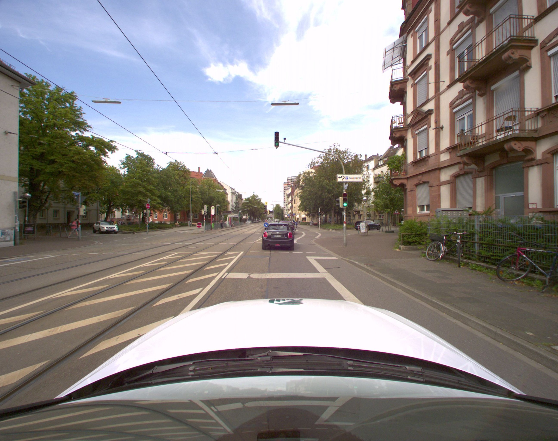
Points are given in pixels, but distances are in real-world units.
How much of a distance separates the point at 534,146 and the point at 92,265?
1708 centimetres

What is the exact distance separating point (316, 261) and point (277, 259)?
1.48m

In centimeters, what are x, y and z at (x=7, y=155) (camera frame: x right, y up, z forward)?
(-1638, 375, 1241)

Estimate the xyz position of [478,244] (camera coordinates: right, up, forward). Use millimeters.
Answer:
(5634, -717, 6008)

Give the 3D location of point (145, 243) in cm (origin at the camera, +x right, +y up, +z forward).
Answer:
(-956, -162, 1449)

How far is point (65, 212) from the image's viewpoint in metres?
40.7

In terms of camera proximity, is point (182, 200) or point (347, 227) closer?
point (347, 227)

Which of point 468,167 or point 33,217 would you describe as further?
point 33,217

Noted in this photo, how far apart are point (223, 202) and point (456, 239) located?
71.6 metres

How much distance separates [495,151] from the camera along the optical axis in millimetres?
9622

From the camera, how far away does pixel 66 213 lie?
1603 inches

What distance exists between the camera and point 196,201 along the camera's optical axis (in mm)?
51400

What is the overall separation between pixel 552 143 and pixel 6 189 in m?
26.7

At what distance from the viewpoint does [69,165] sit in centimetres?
1840

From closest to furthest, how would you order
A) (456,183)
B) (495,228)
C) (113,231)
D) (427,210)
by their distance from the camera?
(495,228), (456,183), (427,210), (113,231)

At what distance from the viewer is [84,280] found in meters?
5.39

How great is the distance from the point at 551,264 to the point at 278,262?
650cm

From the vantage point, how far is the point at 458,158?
1157 centimetres

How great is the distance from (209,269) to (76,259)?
6074mm

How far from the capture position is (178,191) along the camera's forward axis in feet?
147

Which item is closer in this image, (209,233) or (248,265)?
(248,265)

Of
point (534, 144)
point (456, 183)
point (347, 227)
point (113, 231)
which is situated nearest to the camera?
point (534, 144)

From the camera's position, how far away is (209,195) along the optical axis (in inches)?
2322
